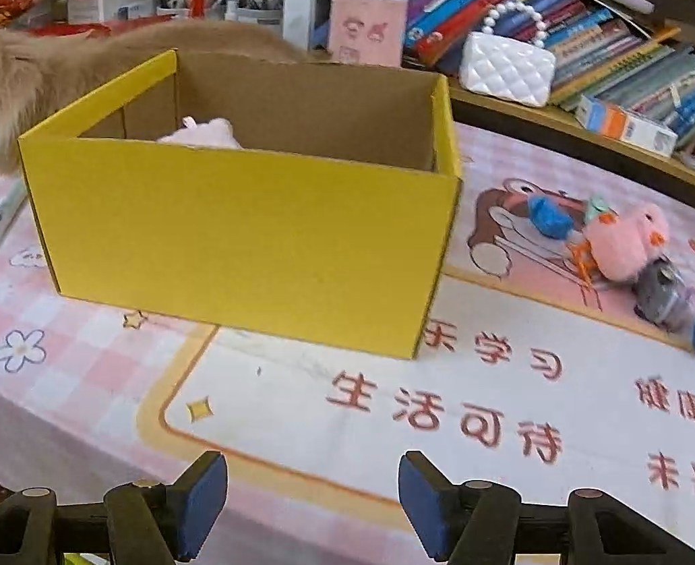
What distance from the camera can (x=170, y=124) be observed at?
425 mm

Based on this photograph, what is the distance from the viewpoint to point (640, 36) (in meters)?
0.588

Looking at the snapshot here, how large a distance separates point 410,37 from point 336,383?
60.9 cm

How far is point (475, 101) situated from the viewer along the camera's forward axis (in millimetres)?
656

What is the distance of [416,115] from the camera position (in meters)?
0.412

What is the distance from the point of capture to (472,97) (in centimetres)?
65.2

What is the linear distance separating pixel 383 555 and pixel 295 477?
0.057 meters

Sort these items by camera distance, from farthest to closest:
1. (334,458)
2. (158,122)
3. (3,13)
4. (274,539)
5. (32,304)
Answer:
1. (3,13)
2. (158,122)
3. (32,304)
4. (334,458)
5. (274,539)

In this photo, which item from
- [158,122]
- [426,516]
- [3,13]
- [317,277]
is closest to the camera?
[426,516]

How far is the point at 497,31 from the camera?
0.630 m

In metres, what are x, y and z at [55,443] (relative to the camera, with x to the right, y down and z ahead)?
(-0.162, 0.087, 0.235)

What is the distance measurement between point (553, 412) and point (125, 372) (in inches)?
9.95

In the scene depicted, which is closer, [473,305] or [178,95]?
[473,305]

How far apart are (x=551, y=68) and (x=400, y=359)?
53.1 cm

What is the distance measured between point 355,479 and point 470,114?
23.35 inches

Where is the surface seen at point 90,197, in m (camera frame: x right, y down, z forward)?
(-0.141, -0.050, 0.252)

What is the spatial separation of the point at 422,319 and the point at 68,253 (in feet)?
0.715

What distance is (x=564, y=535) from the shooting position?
0.253ft

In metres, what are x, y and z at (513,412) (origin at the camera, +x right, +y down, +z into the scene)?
(0.097, 0.073, 0.274)

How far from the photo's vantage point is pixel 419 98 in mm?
402

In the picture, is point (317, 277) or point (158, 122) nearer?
point (317, 277)

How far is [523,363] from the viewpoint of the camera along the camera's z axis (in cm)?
30.8
